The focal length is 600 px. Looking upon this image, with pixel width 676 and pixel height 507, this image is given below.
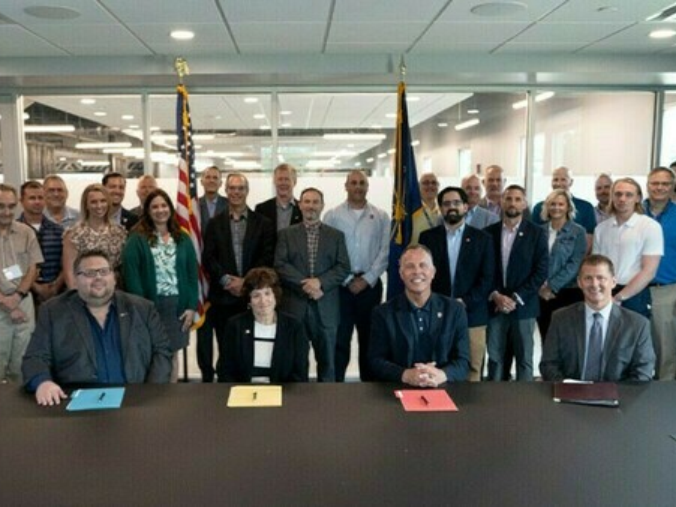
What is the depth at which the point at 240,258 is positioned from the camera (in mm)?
3770

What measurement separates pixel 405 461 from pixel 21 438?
3.62ft

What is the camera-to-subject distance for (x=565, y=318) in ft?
8.39

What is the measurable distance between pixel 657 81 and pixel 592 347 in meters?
3.68

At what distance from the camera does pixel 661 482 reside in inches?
59.0

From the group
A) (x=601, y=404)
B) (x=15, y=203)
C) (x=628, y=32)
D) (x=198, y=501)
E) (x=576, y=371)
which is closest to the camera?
(x=198, y=501)

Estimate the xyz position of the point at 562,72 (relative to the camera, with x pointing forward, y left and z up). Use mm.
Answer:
(4739, -1743, 1404)

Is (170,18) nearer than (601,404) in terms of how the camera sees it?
No

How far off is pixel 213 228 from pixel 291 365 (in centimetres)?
140

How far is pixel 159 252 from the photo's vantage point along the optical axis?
332 centimetres

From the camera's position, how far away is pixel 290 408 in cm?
196

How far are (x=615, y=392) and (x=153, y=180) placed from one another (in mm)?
3452

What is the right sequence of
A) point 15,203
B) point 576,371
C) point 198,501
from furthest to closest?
point 15,203 > point 576,371 > point 198,501

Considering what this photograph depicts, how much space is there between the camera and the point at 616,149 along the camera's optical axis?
5.53 metres

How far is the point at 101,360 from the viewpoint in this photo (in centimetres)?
239

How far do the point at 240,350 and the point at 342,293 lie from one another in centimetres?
130

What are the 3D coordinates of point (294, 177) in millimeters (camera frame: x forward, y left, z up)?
(4122, 303, 525)

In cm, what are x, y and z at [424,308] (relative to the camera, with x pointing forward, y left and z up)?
(261, -38, -24)

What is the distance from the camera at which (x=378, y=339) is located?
261cm

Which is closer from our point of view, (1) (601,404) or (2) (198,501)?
(2) (198,501)

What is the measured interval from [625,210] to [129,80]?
373 centimetres

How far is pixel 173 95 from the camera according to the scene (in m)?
5.13

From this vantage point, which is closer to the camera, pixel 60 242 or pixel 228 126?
pixel 60 242
